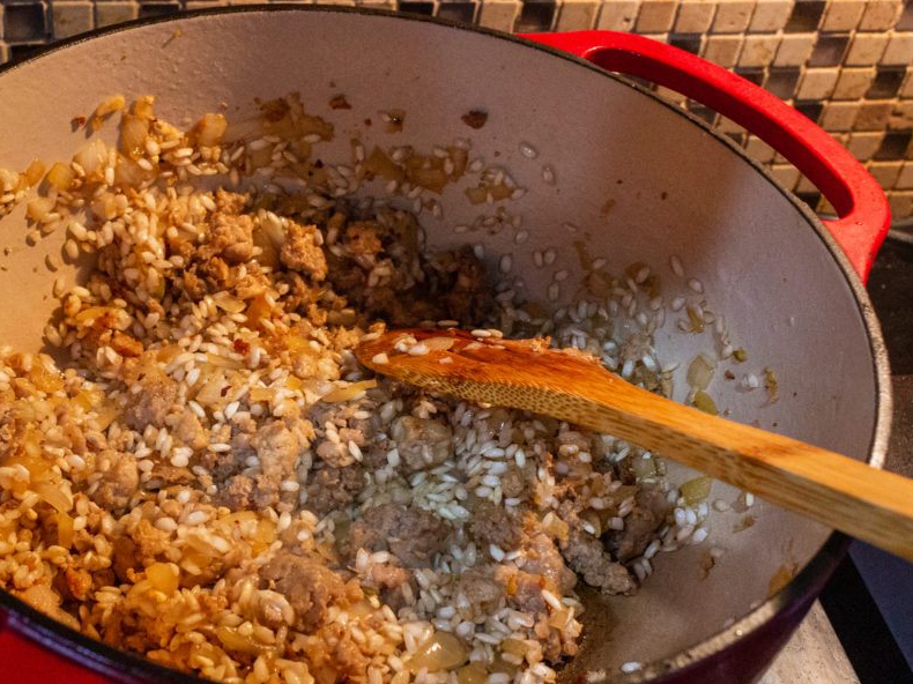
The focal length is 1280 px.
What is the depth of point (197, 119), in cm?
44.3
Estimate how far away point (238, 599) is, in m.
0.375
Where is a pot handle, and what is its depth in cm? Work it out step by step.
Position in the image: (757, 120)
Opposite edges: (519, 35), (889, 220)
Span in the image = sqrt((889 - 519)^2 + (220 - 35)^2) = 414 px
Actual span: about 12.9 cm
Distance = focal length * actual span / span in the image = 1280 * 12.9 / 414 = 39.9 cm
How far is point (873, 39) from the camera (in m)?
0.499
